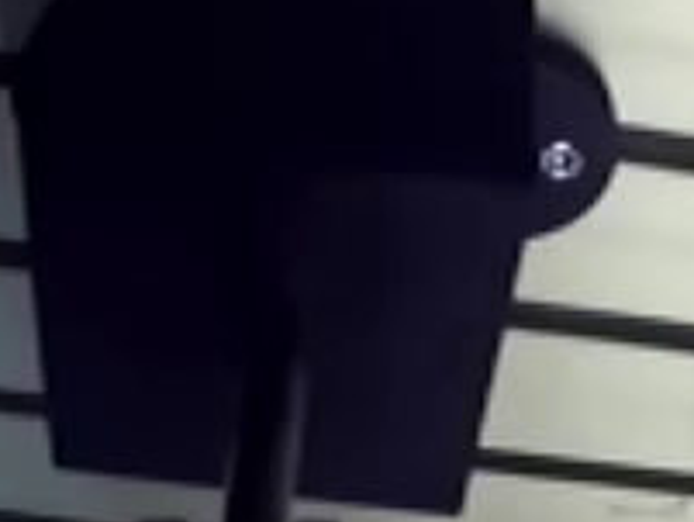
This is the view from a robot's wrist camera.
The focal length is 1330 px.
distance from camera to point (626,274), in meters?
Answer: It's roughly 0.282 m from the lens.
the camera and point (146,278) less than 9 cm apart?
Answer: No.
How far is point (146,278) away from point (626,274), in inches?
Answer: My estimate is 4.8 in.
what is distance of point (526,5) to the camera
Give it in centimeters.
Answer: Looks like 22.3 cm.
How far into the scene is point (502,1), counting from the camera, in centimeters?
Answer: Roughly 22.3 cm.
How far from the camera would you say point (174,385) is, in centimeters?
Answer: The camera is 21.6 cm from point (174,385).
